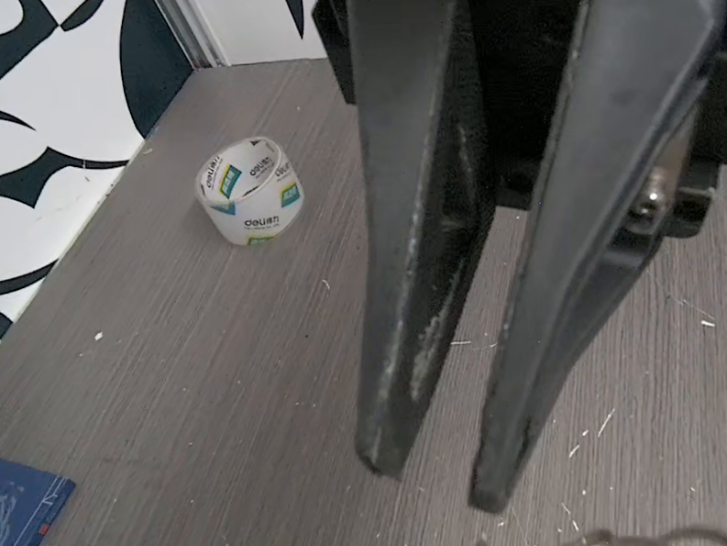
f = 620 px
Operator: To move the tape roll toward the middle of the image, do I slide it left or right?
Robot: Right.
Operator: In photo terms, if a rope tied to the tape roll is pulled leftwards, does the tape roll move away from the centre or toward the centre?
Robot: Away from the centre.
